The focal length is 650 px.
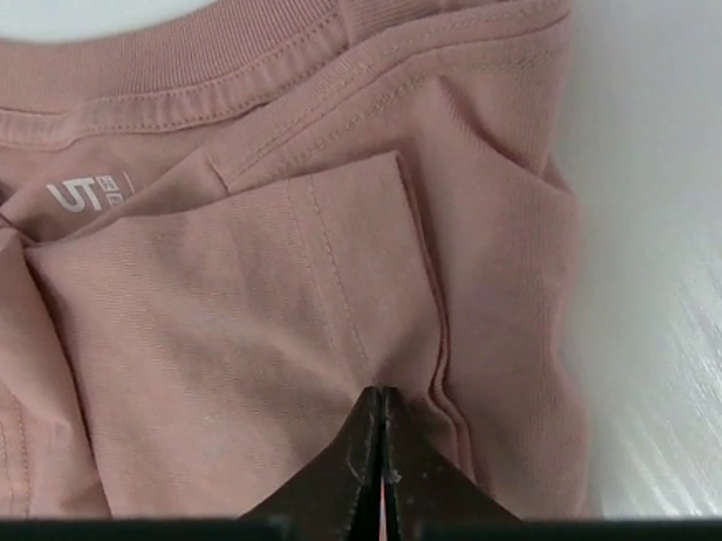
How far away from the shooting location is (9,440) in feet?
0.612

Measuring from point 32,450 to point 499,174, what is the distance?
14.9 cm

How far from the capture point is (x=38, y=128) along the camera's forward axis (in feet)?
0.577

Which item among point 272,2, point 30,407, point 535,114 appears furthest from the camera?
point 30,407

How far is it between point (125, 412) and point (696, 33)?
0.157 m

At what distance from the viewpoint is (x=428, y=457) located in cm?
10.0

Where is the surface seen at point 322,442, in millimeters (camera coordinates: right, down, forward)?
(-9, 39, 146)

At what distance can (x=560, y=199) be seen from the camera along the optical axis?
126 millimetres

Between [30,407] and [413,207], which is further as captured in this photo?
[30,407]

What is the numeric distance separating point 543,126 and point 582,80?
23 mm

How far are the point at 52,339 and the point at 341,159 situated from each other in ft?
0.297

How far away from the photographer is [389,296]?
0.449ft

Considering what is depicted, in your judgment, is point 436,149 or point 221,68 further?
point 221,68

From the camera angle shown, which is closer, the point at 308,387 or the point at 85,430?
the point at 308,387

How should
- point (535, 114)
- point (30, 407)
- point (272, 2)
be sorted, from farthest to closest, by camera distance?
point (30, 407) > point (272, 2) > point (535, 114)

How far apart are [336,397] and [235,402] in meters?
0.025

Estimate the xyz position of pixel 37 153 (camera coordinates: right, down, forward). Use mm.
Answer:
(-86, -31, 177)

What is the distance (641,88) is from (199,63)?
0.329 feet

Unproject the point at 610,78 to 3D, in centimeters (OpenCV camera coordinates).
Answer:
(5.3, -4.1, 13.8)

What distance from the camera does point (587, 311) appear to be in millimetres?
144

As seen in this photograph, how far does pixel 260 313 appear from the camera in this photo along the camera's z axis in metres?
0.146

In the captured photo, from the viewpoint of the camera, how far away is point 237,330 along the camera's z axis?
14.8cm

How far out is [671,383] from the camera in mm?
139
